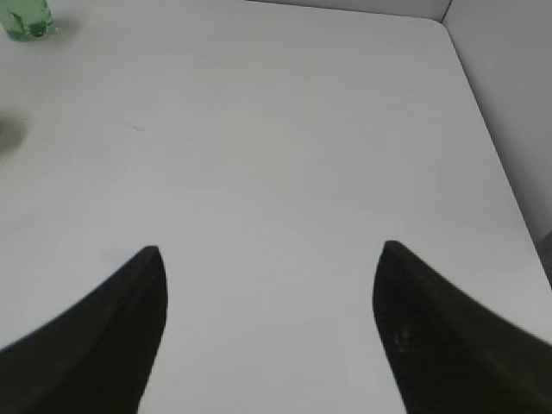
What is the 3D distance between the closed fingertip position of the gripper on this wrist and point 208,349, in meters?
0.234

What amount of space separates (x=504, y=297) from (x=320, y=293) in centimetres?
16.3

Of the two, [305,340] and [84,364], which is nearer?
[84,364]

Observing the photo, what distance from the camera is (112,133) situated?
1.480ft

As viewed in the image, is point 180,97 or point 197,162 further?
point 180,97

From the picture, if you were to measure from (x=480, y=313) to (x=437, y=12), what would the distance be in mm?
670

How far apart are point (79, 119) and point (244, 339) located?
11.69 inches

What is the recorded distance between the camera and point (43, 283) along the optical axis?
1.144 ft

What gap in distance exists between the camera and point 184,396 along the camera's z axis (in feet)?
1.007

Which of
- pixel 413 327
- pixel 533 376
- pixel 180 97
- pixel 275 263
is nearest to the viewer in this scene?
pixel 533 376

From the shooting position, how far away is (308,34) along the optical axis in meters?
0.592

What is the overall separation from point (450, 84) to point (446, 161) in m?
0.141

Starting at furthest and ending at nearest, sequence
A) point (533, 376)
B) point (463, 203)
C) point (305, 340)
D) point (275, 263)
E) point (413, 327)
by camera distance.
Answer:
point (463, 203) > point (275, 263) > point (305, 340) > point (413, 327) > point (533, 376)

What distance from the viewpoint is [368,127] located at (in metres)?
0.491

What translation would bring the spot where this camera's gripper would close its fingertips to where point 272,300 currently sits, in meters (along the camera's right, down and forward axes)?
(-0.003, 0.066, 0.234)

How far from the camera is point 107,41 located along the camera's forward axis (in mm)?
543

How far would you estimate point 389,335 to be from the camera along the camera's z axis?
11.2 centimetres

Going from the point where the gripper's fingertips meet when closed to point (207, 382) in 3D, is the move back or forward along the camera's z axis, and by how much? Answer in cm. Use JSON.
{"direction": "forward", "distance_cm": 19.3}

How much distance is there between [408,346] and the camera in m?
0.100

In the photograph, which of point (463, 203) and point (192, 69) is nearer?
point (463, 203)

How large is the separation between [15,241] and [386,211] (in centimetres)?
33.9

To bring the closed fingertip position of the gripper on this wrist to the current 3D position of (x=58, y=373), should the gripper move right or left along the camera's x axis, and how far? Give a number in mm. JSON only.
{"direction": "left", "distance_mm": 31}

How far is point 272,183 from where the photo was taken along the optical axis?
0.430 m

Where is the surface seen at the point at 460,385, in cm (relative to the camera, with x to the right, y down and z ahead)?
(3.3, 3.5, 7.6)

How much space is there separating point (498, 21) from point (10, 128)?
22.38 inches

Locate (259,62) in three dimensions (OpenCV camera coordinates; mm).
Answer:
(-24, -165, 545)

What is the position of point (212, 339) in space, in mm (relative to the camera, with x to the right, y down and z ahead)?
(-51, 116, 332)
